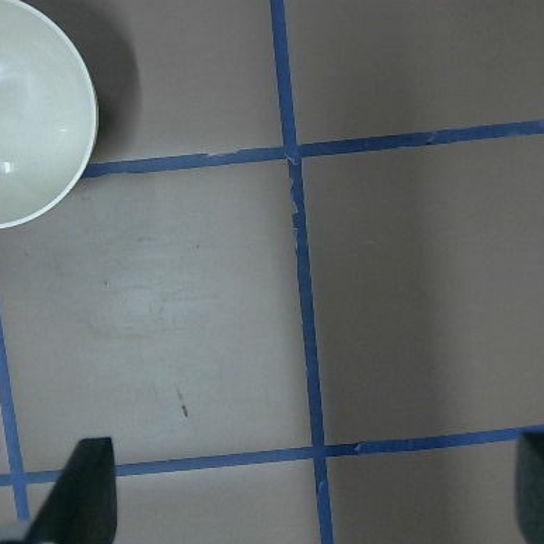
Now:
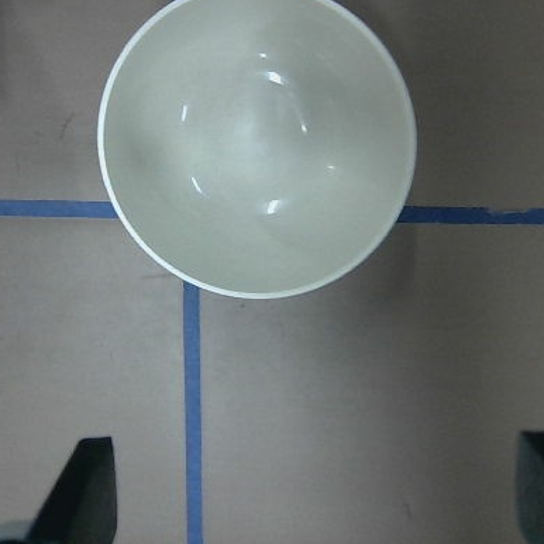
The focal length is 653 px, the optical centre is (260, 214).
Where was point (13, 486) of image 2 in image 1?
out of view
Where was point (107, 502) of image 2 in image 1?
on the gripper
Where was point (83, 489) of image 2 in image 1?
on the gripper
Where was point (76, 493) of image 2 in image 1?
on the gripper
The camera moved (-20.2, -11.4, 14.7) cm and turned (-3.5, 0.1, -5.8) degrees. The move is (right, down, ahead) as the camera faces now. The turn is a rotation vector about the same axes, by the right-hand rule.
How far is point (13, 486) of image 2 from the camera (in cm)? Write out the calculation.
Same point in image 1: out of view, so can't triangulate
Estimated depth ≈ 36.8 cm
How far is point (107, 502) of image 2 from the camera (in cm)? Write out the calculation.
Same point in image 1: it moves with the camera, so can't triangulate
Estimated depth ≈ 14.0 cm
